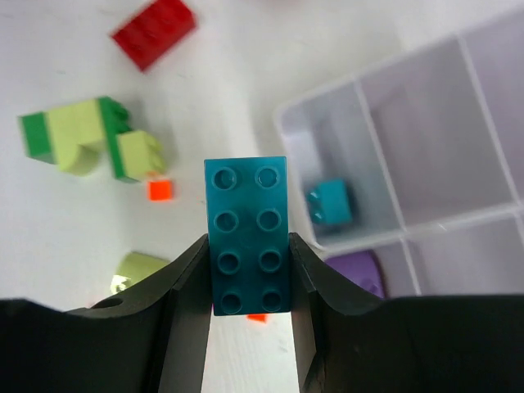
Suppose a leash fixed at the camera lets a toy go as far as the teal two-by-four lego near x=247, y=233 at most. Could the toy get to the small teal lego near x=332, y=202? No.
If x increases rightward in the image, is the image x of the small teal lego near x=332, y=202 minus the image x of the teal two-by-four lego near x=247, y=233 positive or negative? Positive.
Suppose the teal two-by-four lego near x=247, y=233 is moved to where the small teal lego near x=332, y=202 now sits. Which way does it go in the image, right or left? Right.
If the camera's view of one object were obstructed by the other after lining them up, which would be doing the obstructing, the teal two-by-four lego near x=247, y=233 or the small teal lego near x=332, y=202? The teal two-by-four lego.
